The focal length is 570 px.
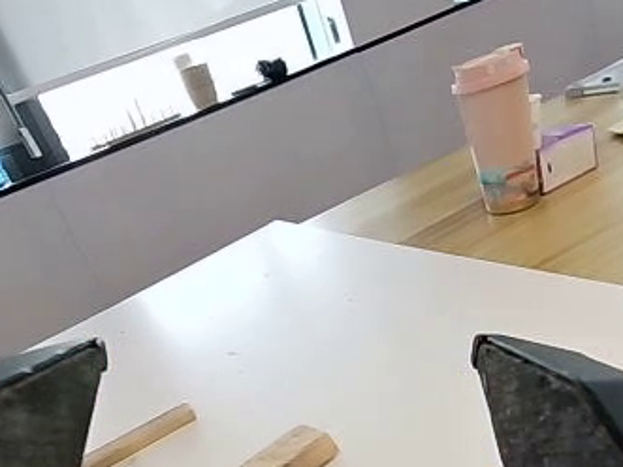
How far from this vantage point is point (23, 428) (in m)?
0.068

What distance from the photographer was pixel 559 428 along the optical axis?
7.2 centimetres

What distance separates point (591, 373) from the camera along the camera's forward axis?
0.238 ft

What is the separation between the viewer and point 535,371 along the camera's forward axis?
8.0cm

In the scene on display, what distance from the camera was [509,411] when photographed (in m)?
0.087

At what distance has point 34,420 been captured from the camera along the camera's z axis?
0.071 meters
